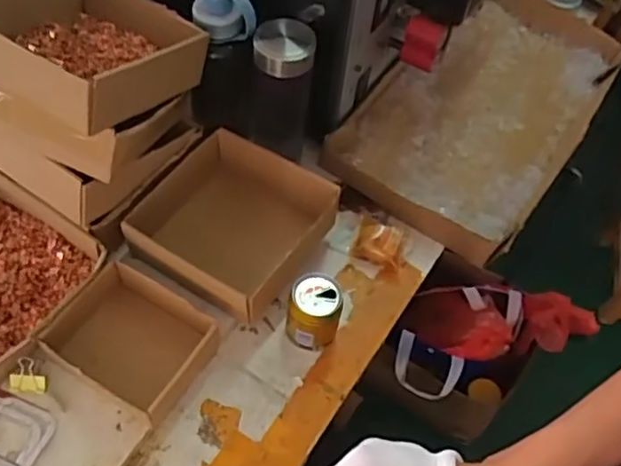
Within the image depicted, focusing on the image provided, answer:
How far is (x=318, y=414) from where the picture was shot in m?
0.73

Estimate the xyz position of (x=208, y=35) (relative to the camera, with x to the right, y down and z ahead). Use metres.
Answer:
(-0.117, -0.222, 0.740)

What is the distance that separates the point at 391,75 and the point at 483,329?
502mm

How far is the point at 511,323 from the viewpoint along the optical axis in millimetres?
1247

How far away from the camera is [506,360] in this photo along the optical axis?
1237 millimetres

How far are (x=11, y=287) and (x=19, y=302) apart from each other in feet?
0.07

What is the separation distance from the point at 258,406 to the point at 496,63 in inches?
26.28

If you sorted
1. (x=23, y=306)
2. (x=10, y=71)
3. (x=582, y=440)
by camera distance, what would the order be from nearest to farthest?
1. (x=582, y=440)
2. (x=10, y=71)
3. (x=23, y=306)

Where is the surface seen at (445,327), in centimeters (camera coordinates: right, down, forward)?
(25.5, 17.9, 120.7)

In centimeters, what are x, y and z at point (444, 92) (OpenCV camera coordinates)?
(20.2, -21.1, 100.6)

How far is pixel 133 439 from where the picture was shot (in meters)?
0.68

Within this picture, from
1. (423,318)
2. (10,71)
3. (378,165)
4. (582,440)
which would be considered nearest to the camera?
(582,440)

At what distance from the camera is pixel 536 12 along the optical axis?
3.576ft

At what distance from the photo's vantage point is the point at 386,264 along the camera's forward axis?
0.84 metres

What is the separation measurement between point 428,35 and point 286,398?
50.0cm

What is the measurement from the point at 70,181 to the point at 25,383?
0.767 feet

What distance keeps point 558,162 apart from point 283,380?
0.52m

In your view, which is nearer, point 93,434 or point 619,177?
point 93,434

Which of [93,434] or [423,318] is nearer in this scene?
[93,434]

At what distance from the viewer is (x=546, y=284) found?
1737 millimetres

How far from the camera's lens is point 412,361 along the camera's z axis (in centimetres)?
119.1

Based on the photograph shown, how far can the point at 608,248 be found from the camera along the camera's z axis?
1696 mm

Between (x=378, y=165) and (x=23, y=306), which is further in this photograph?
(x=378, y=165)
